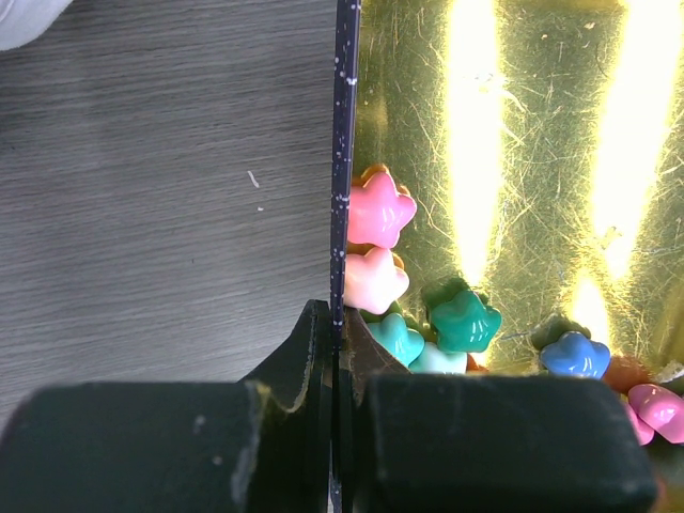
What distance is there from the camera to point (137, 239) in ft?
0.786

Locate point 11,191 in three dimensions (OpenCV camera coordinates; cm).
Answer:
(-17.8, -3.6, 22.2)

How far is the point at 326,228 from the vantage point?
260 mm

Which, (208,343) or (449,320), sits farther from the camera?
(208,343)

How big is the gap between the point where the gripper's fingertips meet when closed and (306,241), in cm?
11.5

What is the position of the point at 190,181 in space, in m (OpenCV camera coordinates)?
(-0.087, -0.044, 0.239)

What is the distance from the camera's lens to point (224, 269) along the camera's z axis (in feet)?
0.828

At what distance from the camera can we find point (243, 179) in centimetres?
24.5

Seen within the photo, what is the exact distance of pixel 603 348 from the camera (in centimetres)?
18.6

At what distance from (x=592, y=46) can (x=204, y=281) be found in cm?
22.2

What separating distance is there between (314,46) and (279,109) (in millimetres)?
41

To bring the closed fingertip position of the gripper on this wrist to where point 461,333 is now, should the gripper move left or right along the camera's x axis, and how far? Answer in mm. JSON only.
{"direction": "right", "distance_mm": 51}

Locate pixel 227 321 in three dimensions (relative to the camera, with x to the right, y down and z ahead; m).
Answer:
(-0.071, 0.038, 0.258)

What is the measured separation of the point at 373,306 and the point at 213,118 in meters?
0.159

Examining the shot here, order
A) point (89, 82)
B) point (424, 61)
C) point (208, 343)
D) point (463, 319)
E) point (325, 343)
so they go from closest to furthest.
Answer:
point (325, 343)
point (424, 61)
point (463, 319)
point (89, 82)
point (208, 343)

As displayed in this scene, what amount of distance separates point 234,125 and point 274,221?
59mm

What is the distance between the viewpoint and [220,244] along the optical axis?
0.249 m

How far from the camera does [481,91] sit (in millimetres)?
154

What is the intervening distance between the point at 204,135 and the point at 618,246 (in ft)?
0.704

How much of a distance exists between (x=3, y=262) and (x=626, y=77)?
1.025ft

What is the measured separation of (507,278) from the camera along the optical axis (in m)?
0.178

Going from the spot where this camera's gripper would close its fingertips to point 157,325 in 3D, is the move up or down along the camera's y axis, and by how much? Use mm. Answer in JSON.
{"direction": "down", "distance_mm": 22}

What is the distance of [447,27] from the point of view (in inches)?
5.78

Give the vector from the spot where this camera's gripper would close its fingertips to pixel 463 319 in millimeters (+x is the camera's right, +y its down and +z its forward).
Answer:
(52, 6, 20)

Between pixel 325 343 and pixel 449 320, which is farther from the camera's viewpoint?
pixel 449 320

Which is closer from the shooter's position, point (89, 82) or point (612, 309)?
point (612, 309)

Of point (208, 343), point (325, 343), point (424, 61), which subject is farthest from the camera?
point (208, 343)
